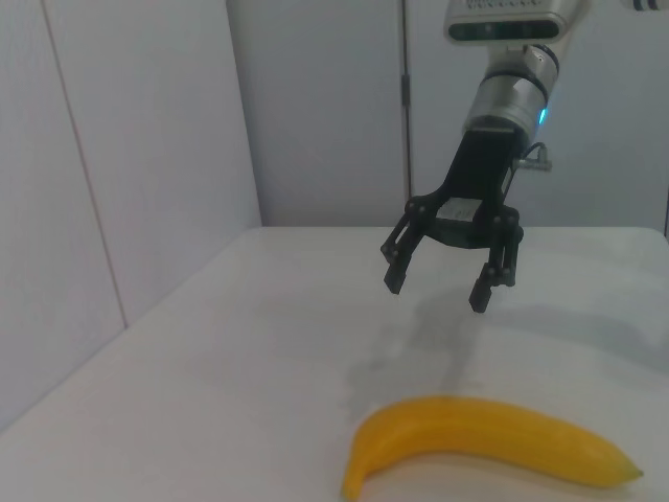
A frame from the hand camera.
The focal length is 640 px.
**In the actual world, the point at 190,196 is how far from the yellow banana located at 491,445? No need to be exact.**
Approx. 513mm.

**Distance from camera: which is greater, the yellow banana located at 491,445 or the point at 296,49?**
The point at 296,49.

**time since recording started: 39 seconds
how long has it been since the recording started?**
39 seconds

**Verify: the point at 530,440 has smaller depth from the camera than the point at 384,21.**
Yes.

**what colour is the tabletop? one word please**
white

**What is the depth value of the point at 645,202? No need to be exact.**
Approx. 863mm.

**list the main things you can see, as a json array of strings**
["banana", "robot arm", "black gripper", "white table", "wall panels"]

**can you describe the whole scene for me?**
a robot arm with a black two-fingered gripper reaches down over a white table, with its fingers open and empty. a yellow banana lies on the table in the foreground. pale wall panels enclose the left side and back.

